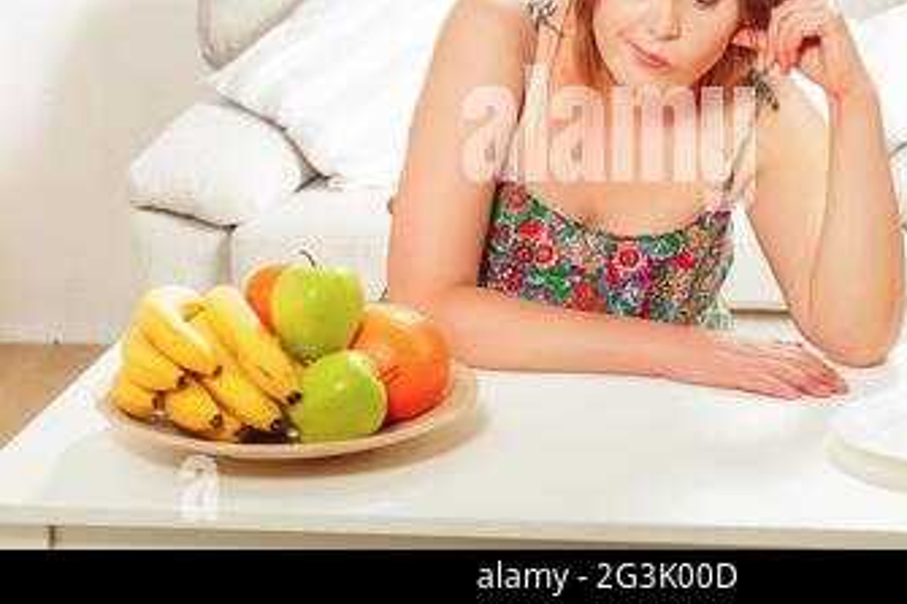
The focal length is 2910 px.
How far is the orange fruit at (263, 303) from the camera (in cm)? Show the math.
Edge pixels: (282, 263), (272, 333)
Physical size ≈ 5.8 cm
Size in the image = sqrt((282 - 272)^2 + (333 - 263)^2) = 71 px
Depth = focal length * physical size / size in the image = 2910 * 5.8 / 71 = 237.7 cm
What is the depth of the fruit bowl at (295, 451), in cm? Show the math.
Edge pixels: (106, 420), (478, 396)
Physical size ≈ 29.9 cm
Size in the image = sqrt((478 - 106)^2 + (420 - 396)^2) = 373 px
Depth = focal length * physical size / size in the image = 2910 * 29.9 / 373 = 233.3 cm
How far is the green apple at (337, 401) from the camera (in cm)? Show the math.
Edge pixels: (287, 408), (387, 408)
Physical size ≈ 8.0 cm
Size in the image = 387 - 287 = 100 px
Depth = focal length * physical size / size in the image = 2910 * 8.0 / 100 = 232.8 cm
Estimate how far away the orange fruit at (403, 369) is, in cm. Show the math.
Edge pixels: (373, 303), (427, 413)
Physical size ≈ 10.1 cm
Size in the image = sqrt((427 - 373)^2 + (413 - 303)^2) = 123 px
Depth = focal length * physical size / size in the image = 2910 * 10.1 / 123 = 239.0 cm
